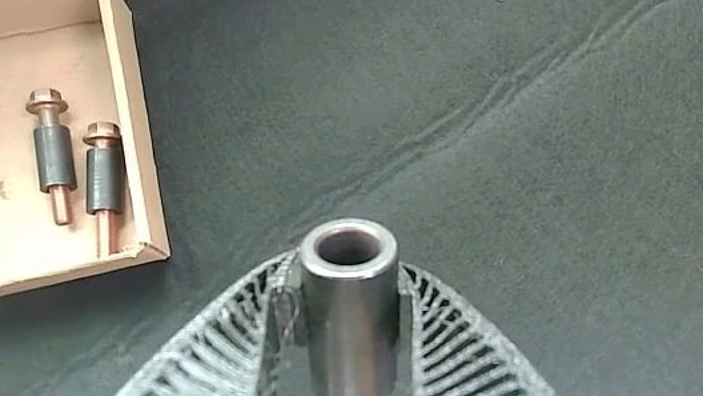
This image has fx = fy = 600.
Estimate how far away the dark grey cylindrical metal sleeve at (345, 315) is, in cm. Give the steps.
Real size ≈ 1.8 cm
Opposite edges: (307, 317), (398, 314)
Size in pixels = sqrt((398 - 307)^2 + (317 - 314)^2) = 91 px
Depth = focal length * real size / size in pixels = 600 * 1.8 / 91 = 11.9 cm
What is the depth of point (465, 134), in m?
0.347
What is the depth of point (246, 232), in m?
0.329
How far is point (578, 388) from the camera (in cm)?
30.9
